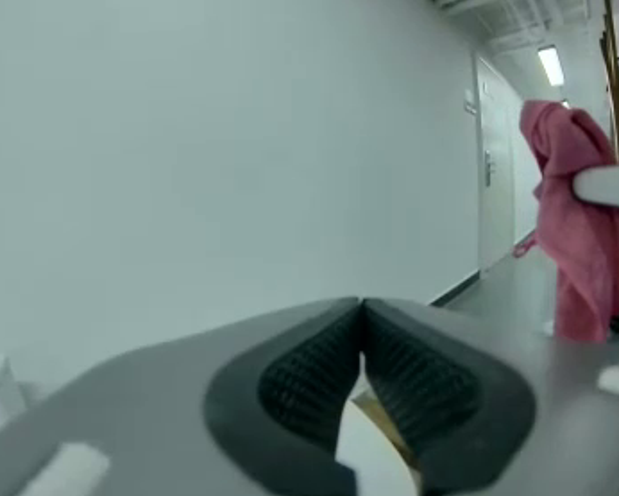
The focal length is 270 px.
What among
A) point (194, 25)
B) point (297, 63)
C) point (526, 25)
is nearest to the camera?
point (194, 25)

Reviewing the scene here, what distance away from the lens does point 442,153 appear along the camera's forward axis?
159.6 centimetres

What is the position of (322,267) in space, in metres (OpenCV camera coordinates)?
(0.055, 0.083, 1.161)

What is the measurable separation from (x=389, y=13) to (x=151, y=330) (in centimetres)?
187.6

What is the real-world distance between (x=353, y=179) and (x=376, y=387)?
1137 mm

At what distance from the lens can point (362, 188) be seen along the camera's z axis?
121.9 centimetres

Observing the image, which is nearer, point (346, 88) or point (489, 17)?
point (346, 88)

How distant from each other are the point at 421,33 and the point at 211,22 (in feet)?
4.67

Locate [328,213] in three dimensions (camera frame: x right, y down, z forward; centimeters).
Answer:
(7.7, -14.0, 113.1)

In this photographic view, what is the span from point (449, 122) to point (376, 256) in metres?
1.17

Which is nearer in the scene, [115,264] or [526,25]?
[115,264]

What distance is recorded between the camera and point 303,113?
96.8 centimetres

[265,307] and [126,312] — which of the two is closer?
[126,312]

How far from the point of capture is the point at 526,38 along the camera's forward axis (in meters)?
1.65

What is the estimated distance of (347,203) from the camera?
3.876ft

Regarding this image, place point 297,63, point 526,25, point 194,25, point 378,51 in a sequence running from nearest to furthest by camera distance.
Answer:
1. point 194,25
2. point 297,63
3. point 378,51
4. point 526,25

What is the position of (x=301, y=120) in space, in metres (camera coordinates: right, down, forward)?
(-0.043, -0.489, 0.972)

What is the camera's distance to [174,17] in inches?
24.67

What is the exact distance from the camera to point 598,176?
107mm

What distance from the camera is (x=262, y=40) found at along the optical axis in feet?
2.63

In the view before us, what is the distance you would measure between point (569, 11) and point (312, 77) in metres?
2.99

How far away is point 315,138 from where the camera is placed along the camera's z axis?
102.6 cm

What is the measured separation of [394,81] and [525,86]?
11.810 feet
